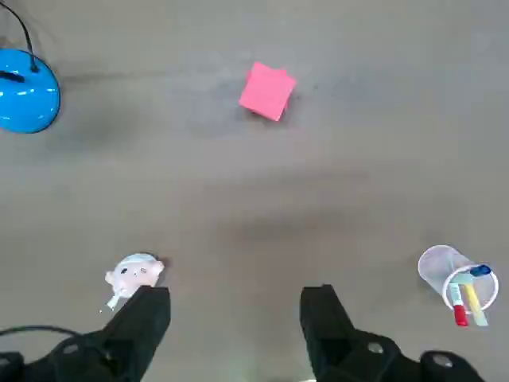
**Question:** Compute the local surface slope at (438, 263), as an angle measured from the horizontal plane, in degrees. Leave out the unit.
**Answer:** 87

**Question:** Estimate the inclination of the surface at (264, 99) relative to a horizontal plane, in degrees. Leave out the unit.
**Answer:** 2

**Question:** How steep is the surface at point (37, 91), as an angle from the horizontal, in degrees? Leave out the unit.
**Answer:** 10

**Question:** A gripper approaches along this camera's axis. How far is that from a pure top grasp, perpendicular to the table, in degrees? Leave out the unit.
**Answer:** 13

